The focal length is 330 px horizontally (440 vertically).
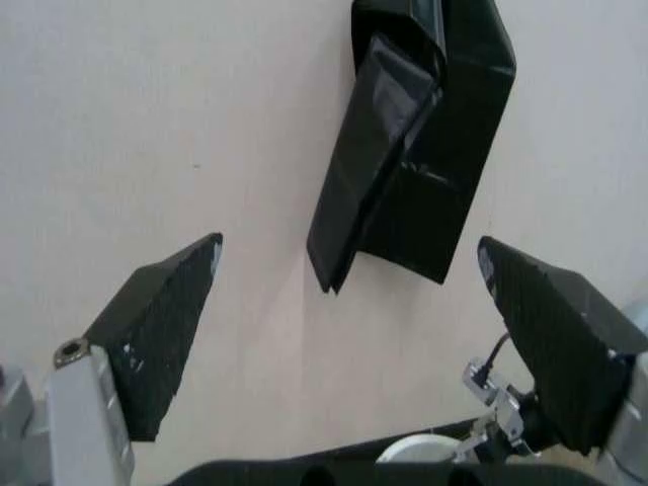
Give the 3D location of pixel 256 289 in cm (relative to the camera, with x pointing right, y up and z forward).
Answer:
(-9.9, -5.0, 49.8)

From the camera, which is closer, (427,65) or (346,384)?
(427,65)

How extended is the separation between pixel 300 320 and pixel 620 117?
0.645 meters

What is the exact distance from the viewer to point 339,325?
1.878 feet

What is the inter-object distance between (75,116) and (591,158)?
82.0cm

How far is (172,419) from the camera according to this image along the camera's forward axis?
53.5 cm

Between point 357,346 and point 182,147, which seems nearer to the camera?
point 182,147

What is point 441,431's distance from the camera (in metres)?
0.755

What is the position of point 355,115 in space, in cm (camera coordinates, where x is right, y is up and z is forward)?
(4.3, 12.2, 41.3)

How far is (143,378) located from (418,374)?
0.664 m

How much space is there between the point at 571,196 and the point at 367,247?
0.435 metres

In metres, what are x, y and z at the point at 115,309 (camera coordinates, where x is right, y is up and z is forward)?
(-0.055, -0.013, 0.087)

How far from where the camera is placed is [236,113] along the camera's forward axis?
40.4 centimetres

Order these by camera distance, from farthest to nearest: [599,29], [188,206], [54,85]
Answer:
[599,29], [188,206], [54,85]

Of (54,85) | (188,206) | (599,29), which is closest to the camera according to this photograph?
(54,85)

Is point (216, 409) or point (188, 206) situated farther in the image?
point (216, 409)

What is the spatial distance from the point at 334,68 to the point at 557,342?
386 millimetres

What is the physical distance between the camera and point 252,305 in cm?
50.6

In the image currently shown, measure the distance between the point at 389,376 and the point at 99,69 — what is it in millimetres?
587

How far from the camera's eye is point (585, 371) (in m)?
0.081

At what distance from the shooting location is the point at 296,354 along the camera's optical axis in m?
0.565

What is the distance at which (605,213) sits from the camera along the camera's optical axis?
677 millimetres

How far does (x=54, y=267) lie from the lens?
1.318 feet
